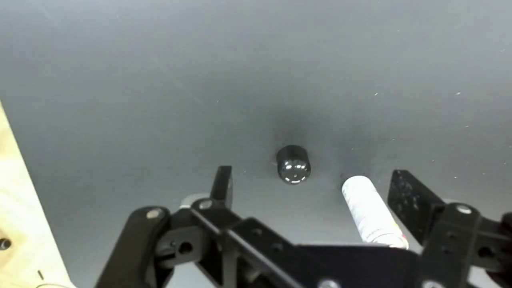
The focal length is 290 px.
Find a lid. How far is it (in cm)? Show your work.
Location: (294, 165)
Edge pixels: (289, 145), (297, 183)
Size in pixels = sqrt((297 - 289)^2 + (183 - 145)^2) = 39 px
Actual size ≈ 6.3 cm
Depth = focal length * actual size / size in pixels = 290 * 6.3 / 39 = 46.8 cm
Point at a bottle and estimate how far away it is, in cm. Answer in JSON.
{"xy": [369, 209], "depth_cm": 42.0}
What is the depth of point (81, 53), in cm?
42.0
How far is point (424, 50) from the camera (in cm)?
41.2
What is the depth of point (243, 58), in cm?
42.0
